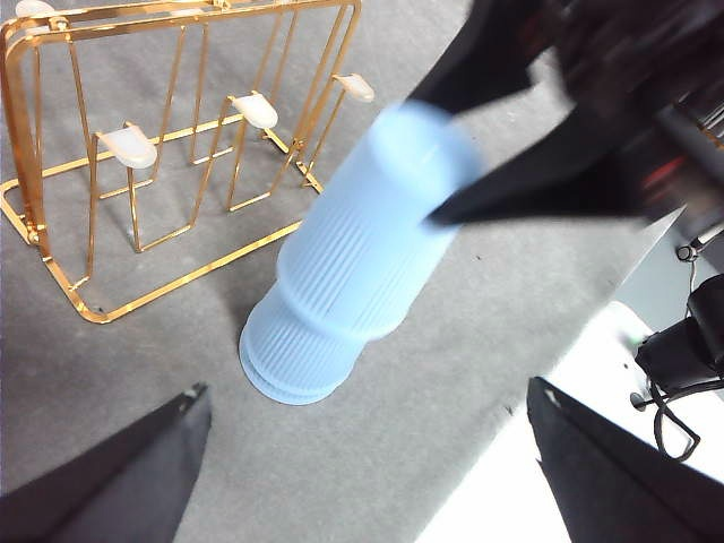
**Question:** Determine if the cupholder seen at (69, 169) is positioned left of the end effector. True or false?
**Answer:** True

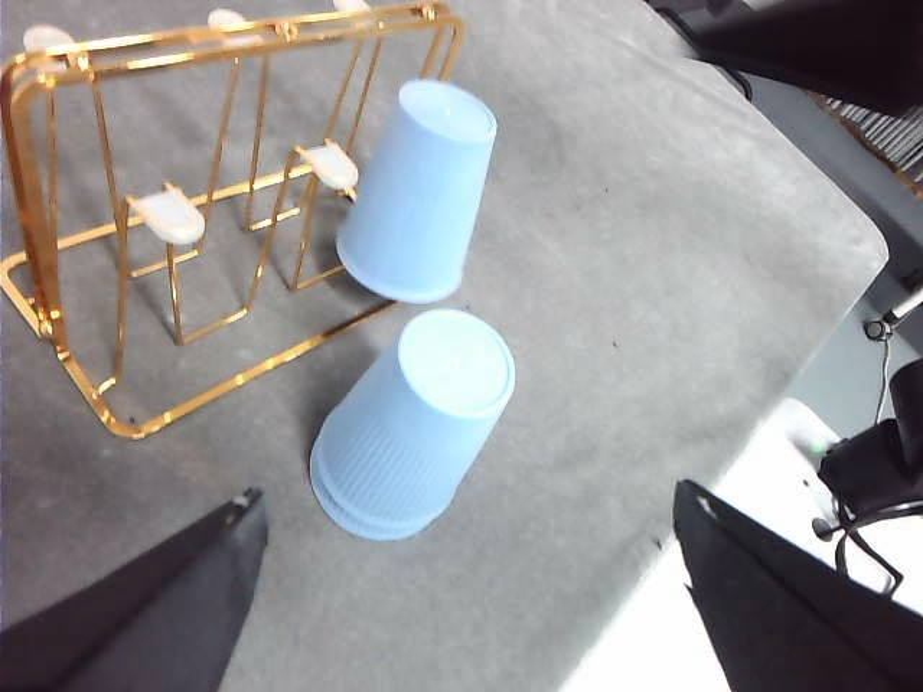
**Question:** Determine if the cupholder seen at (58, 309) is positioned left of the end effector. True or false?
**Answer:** True

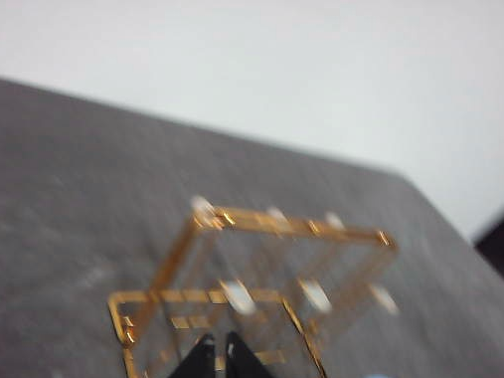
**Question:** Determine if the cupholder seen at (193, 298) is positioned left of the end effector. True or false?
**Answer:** True

